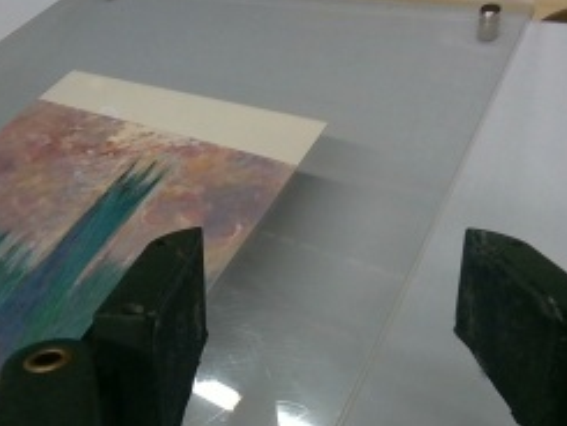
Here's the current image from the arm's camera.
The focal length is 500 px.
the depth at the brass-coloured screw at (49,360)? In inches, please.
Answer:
The depth is 2.6 inches.
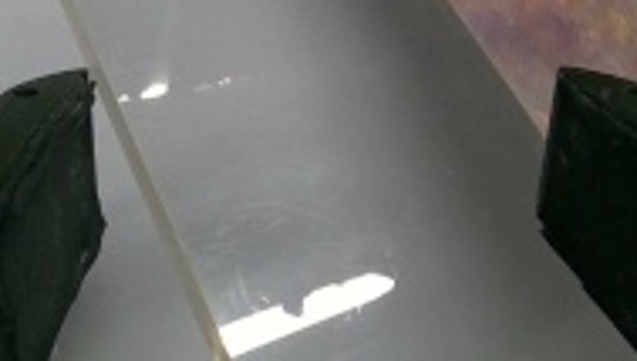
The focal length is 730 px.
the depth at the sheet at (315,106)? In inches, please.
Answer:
The depth is 5.9 inches.
